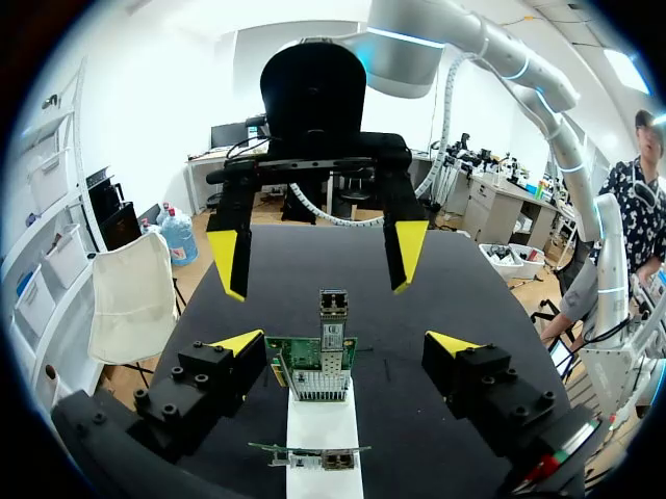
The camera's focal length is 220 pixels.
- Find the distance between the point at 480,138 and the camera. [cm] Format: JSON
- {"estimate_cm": 231.8}
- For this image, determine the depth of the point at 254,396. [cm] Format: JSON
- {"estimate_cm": 22.0}
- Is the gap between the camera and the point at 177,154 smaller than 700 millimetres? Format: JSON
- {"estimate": false}
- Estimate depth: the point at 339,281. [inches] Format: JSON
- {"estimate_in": 16.4}
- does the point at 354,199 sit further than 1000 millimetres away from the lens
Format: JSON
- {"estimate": true}
